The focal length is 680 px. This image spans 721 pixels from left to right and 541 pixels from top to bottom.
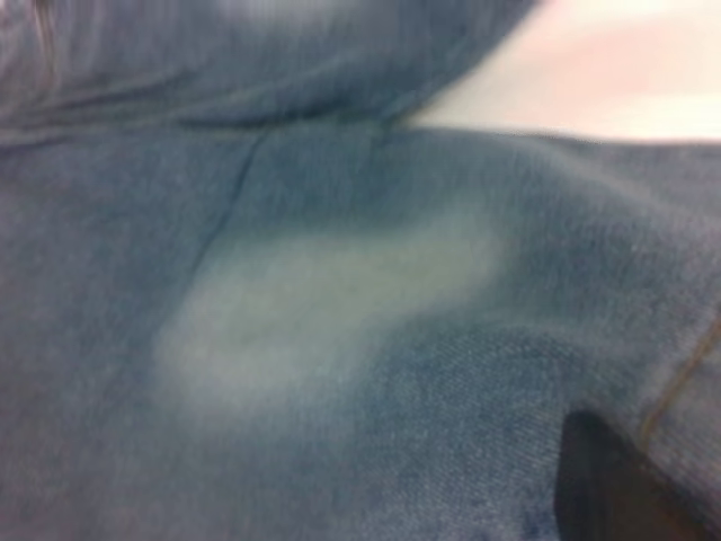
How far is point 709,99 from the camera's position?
0.295 metres

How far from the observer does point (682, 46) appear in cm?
30.2

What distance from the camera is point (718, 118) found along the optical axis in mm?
291

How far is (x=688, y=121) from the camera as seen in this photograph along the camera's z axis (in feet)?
0.967
